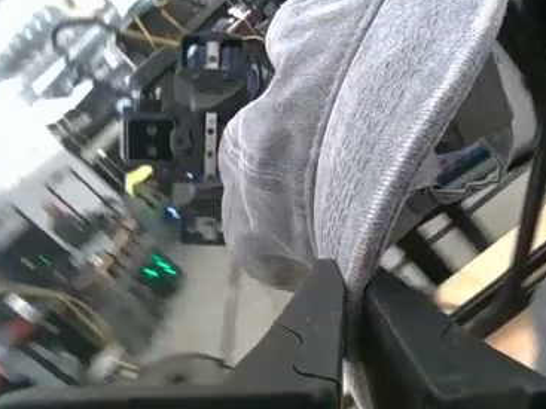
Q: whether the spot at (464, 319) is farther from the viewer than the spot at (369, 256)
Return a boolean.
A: True
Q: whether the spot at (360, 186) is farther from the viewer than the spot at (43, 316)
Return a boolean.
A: False
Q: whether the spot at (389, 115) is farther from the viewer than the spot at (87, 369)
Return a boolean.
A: False
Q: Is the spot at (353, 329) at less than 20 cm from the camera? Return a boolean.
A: True
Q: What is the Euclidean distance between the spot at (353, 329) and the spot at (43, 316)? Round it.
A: Around 469 cm.
